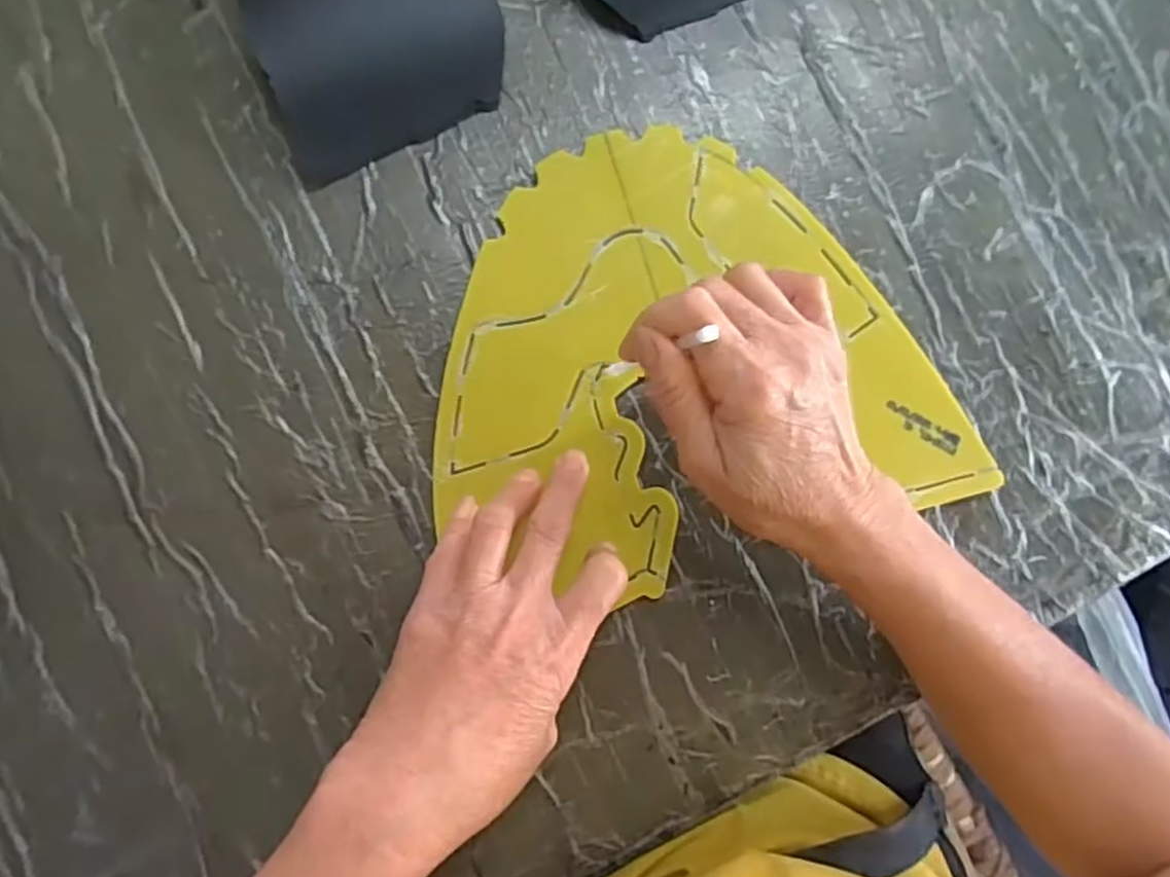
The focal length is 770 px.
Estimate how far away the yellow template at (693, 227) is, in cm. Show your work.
Edge pixels: (434, 473), (1002, 473)
Physical size ~ 27.6 cm
Size in pixels = 1002 - 434 = 568 px
Depth = focal length * physical size / size in pixels = 770 * 27.6 / 568 = 37.4 cm
